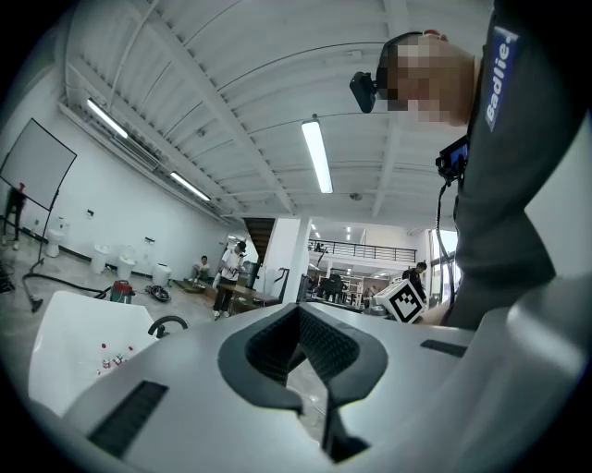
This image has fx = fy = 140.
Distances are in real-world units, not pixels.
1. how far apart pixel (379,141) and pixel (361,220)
Around 1.8m
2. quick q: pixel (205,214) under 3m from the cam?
Nope
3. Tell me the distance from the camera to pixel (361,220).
Around 3.0m
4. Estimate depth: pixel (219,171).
Around 2.8m
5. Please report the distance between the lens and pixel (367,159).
Around 1.8m
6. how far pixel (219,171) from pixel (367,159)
Around 3.0m
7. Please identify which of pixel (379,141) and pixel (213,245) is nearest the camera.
Pixel (379,141)
